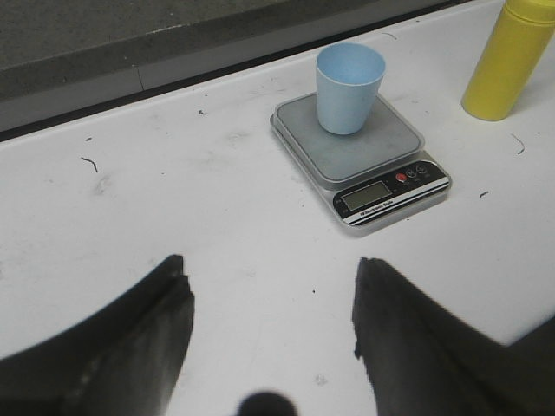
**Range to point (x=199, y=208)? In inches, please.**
Depth: 18.9in.

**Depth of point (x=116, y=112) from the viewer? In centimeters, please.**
Depth: 57.8cm.

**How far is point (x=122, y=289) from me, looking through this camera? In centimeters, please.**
Roughly 41.7cm.

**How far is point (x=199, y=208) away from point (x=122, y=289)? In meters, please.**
Best guess: 0.116m.

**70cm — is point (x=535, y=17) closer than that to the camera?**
yes

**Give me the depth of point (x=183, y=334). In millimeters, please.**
Estimated at 110mm.

